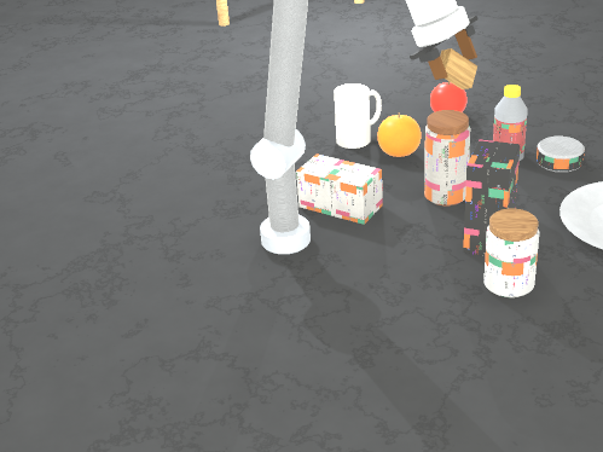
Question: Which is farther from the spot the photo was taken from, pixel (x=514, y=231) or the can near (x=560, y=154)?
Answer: the can near (x=560, y=154)

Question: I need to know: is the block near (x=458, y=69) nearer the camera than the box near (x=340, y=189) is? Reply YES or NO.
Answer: YES

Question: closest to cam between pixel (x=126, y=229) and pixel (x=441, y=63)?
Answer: pixel (x=441, y=63)

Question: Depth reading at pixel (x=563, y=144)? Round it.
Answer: approximately 5 feet

